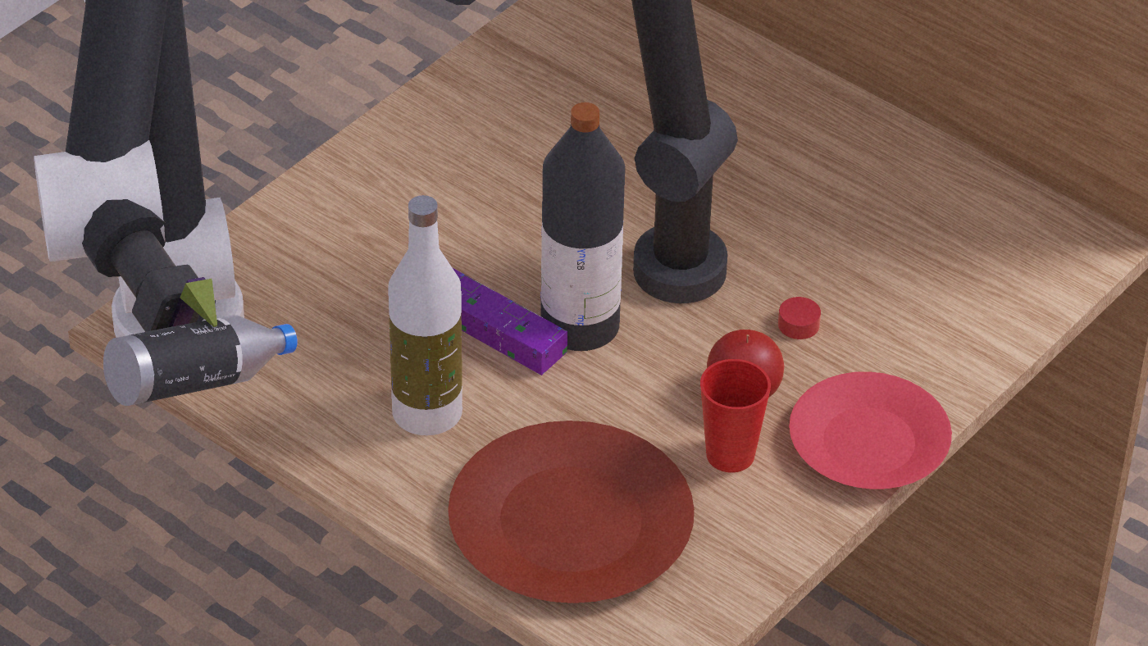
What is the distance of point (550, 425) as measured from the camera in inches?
141.21

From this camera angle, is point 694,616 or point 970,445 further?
point 970,445

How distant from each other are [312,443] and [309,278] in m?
0.257

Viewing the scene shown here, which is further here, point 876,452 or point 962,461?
point 962,461

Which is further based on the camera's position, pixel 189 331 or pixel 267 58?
pixel 267 58

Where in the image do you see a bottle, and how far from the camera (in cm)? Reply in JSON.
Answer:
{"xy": [425, 329], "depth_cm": 348.5}

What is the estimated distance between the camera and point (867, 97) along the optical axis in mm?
4008

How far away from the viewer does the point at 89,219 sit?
3.401 m

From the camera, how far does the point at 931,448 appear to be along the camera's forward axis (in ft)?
11.737

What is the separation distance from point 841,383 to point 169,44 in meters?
0.811

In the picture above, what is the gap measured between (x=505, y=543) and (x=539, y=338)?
278 mm

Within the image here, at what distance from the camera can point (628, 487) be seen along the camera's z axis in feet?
11.619

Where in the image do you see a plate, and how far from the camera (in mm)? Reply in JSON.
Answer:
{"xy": [571, 511], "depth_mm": 3516}

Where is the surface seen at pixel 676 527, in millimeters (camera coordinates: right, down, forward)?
(106, 213, 3488)

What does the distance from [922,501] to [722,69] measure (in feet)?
2.289

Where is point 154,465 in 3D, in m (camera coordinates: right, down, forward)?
(-0.598, 0.203, 4.771)

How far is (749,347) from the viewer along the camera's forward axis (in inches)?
141.42

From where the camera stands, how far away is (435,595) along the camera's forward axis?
4.605 metres

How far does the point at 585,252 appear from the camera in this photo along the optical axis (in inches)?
141.23
